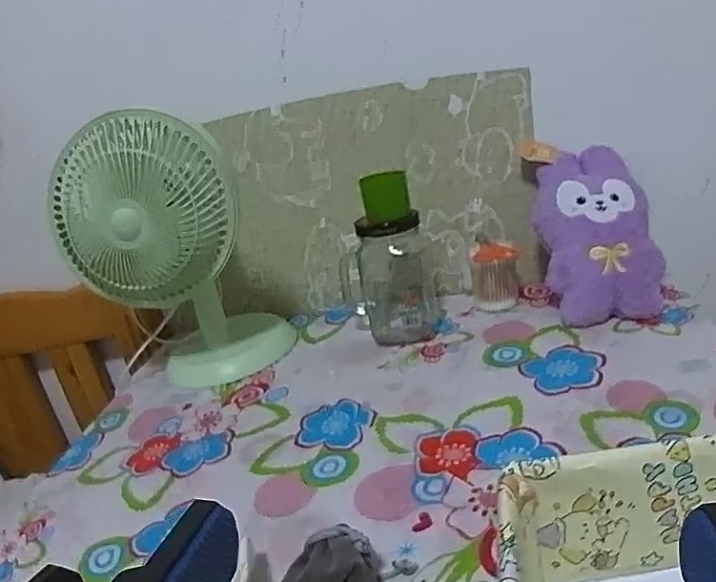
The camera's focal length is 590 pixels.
Q: The spot at pixel x=375, y=217 is how far from the camera? Tell me briefly.
A: Somewhere near 0.626 m.
Q: Looking at this photo, is the spot at pixel x=503, y=422 or the spot at pixel x=241, y=248 farther from where the picture was taken? Tell me briefly.
A: Looks like the spot at pixel x=241, y=248.
Q: what depth is the spot at pixel x=434, y=479 at
Answer in a sentence.
A: The depth is 0.423 m.
Q: Give me the direct distance from the spot at pixel x=434, y=479 to the spot at pixel x=241, y=248. Tell me briefly.
A: Approximately 0.485 m.
Q: For this image, is the camera closer to the spot at pixel x=57, y=317 or not, when compared with the spot at pixel x=684, y=65? Return a boolean.
A: False
Q: How far is the spot at pixel x=503, y=422 located from the spot at pixel x=333, y=12? Tell me briefly.
A: Around 0.527 m, point to point.
